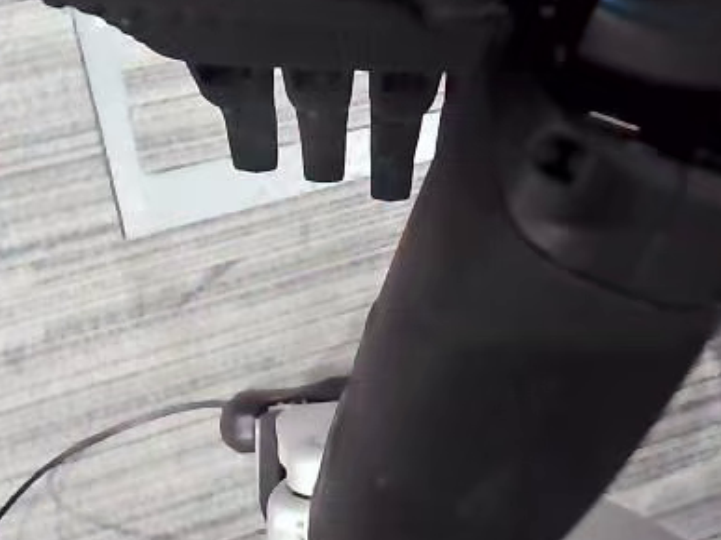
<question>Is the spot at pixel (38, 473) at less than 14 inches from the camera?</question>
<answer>Nope</answer>
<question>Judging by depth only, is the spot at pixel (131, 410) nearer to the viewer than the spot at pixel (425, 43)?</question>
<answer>Nope</answer>
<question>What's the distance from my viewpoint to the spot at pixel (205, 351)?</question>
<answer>Approximately 24.0 inches</answer>
